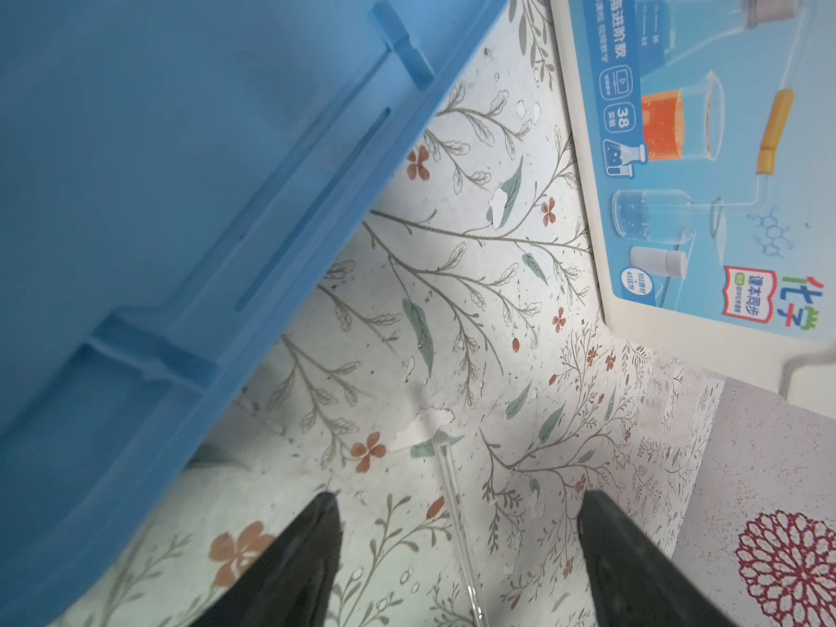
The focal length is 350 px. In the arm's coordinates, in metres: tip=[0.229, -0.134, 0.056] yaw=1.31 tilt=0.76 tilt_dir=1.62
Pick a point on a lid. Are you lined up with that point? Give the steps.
Lid: at (206, 134)
Going straight down, the gripper lands at: (364, 427)
Gap right in the image ≈ -0.036 m
Gap up in the image ≈ 0.090 m
Image right, in the arm's axes = (cos(yaw), sin(yaw)) = (cos(1.31), sin(1.31)) = (0.258, 0.966)
Image up, in the arm's axes = (-sin(yaw), cos(yaw)) = (-0.966, 0.258)
Move = gap right × image right + gap up × image up = -0.036 × (0.258, 0.966) + 0.090 × (-0.966, 0.258) = (-0.096, -0.012) m
New position = tip + move = (0.229, -0.134) + (-0.096, -0.012) = (0.133, -0.146) m
Length of the move = √((-0.096)² + (-0.012)²) = 0.097 m
Lined up (within 0.02 m)? 0.097 ≥ 0.02, so no
